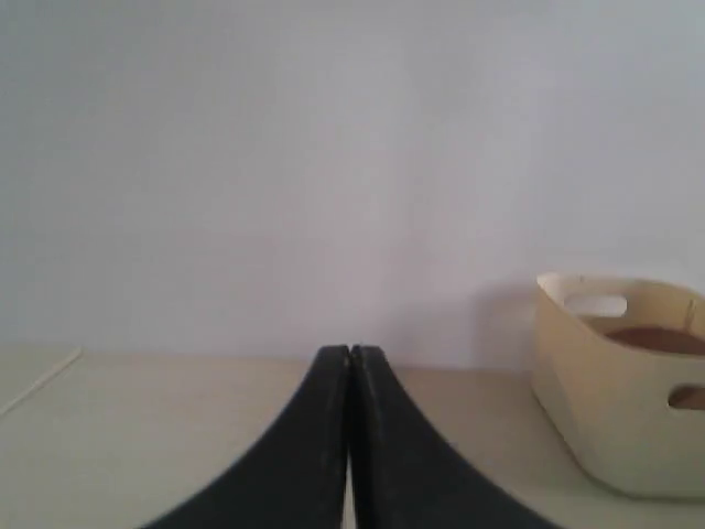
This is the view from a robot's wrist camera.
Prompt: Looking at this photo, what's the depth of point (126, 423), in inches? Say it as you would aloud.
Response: Twenty-two inches

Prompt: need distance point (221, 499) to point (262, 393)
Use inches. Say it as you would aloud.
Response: Twenty-three inches

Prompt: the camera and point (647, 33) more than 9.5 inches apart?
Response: Yep

